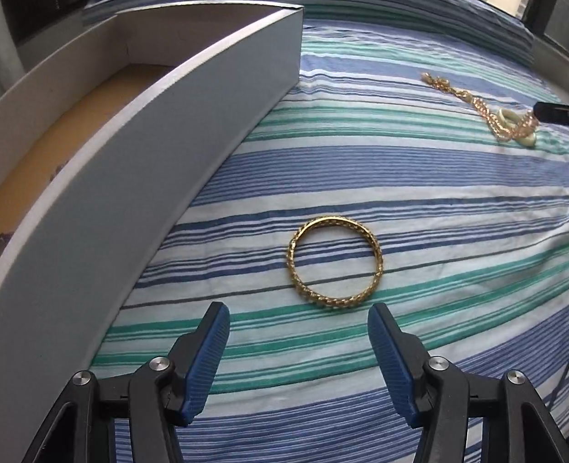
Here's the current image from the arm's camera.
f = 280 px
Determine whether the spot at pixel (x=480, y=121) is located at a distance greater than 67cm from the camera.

no

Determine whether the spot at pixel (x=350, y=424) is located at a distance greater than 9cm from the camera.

yes

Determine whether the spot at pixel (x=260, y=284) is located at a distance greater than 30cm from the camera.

no

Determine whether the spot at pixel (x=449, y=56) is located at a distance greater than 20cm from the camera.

yes

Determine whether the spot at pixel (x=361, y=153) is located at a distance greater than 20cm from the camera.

yes

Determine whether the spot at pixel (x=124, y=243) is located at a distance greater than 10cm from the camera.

yes

